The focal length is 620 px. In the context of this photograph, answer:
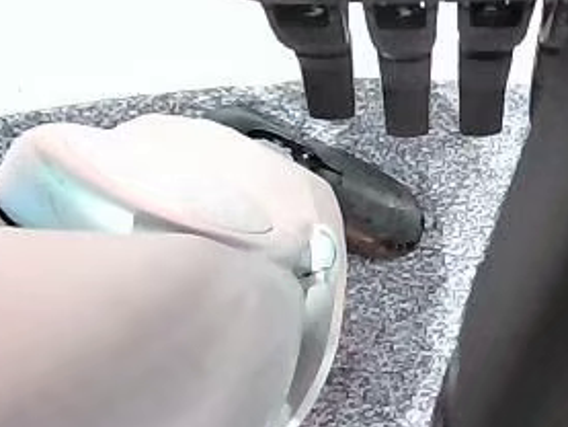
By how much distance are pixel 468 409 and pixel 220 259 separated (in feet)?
0.295

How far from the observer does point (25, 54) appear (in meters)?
0.484

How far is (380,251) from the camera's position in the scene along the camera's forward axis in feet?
1.560

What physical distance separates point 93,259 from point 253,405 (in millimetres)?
45

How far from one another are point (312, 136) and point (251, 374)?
1.150ft

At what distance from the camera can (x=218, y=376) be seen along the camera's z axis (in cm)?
13.6

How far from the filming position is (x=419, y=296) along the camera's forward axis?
49.6 centimetres

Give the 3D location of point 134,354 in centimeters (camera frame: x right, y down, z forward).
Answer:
(-2.5, 2.4, 12.1)

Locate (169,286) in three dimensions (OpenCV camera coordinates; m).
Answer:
(-0.023, 0.015, 0.141)

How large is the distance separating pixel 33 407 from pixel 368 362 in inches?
16.70

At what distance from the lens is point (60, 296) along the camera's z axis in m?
0.119

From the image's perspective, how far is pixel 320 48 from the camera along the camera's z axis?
0.141 meters

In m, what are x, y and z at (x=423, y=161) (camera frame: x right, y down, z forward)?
(0.110, -0.041, 0.486)

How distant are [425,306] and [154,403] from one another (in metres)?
0.404

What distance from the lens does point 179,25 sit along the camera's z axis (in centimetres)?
47.9

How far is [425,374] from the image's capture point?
0.501 metres

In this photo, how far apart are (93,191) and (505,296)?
0.123m

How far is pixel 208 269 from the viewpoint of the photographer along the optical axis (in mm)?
156
